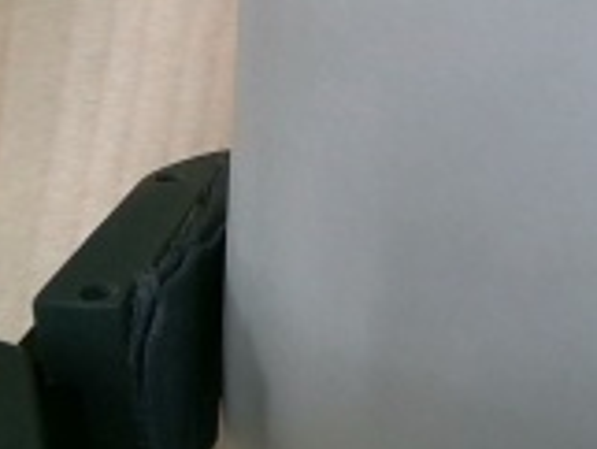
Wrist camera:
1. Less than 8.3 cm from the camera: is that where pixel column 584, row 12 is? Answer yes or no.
yes
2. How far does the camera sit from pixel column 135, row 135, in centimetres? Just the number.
16.0
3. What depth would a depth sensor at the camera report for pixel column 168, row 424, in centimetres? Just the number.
7.8
